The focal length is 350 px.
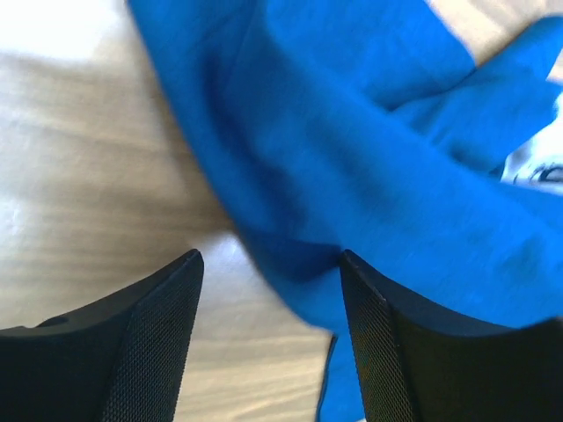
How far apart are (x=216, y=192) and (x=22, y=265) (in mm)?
77

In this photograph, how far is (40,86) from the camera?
0.112 metres

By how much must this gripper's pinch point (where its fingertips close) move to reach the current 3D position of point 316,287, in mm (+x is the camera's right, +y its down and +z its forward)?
(22, 16, 20)

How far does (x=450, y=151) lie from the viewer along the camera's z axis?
184 millimetres

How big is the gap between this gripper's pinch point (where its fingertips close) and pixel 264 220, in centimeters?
1.7

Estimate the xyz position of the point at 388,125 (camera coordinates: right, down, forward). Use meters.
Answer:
(0.044, -0.037, 0.143)

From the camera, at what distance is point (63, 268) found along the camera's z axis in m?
0.133

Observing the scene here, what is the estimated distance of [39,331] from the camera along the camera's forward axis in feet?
0.212

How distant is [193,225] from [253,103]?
0.059 meters

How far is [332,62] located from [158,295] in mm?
122

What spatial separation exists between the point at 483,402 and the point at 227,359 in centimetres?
15.6

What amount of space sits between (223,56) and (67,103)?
0.058 meters

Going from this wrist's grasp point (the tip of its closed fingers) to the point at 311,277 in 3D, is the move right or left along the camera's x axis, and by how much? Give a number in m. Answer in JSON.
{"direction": "right", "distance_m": 0.020}

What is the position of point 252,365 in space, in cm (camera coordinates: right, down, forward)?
(-1.7, 8.5, 19.4)

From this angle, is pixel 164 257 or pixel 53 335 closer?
pixel 53 335

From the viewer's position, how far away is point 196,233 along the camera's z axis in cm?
15.3

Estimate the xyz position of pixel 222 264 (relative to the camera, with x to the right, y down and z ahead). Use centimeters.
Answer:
(-2.9, 2.3, 16.4)

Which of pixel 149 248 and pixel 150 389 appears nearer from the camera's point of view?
pixel 150 389

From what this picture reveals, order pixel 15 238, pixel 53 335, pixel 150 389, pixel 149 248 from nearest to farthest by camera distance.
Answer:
pixel 53 335, pixel 150 389, pixel 15 238, pixel 149 248

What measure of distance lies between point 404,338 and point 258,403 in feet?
0.539

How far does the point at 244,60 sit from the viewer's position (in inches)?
5.13

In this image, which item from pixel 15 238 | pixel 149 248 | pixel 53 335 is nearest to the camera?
pixel 53 335

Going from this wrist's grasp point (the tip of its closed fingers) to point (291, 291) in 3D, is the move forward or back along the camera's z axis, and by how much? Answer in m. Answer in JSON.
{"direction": "forward", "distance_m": 0.023}

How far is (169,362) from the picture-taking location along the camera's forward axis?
0.108 metres

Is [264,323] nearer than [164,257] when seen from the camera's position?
No

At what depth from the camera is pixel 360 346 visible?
0.115 m

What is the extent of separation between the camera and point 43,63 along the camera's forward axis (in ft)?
0.364
